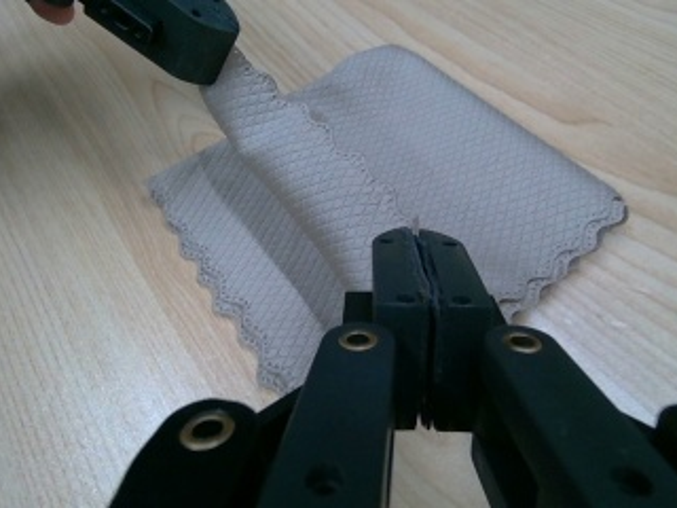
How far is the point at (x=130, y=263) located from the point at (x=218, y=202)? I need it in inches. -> 1.5 in
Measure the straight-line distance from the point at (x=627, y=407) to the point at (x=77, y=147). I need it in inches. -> 9.0 in
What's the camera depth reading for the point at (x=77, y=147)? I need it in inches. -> 8.1 in
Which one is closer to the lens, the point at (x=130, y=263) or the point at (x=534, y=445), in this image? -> the point at (x=534, y=445)
